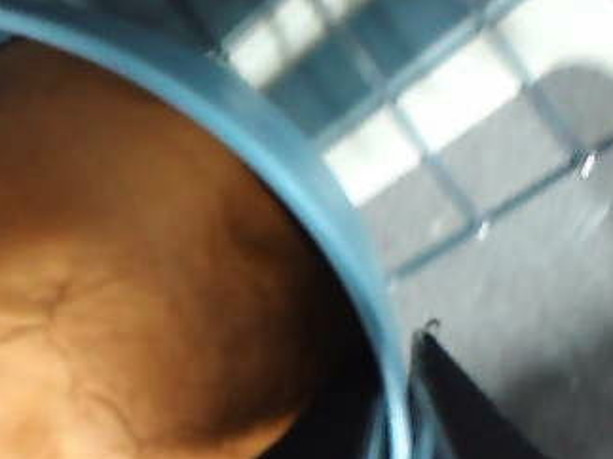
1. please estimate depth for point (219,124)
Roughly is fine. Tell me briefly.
The depth of point (219,124) is 10 centimeters.
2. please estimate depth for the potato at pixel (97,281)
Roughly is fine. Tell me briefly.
The depth of the potato at pixel (97,281) is 11 centimeters.
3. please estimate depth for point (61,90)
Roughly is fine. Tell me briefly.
The depth of point (61,90) is 12 centimeters.
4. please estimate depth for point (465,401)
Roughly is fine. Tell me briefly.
The depth of point (465,401) is 11 centimeters.
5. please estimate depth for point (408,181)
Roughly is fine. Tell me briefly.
The depth of point (408,181) is 24 centimeters.
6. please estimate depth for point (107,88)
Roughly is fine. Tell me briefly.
The depth of point (107,88) is 12 centimeters.
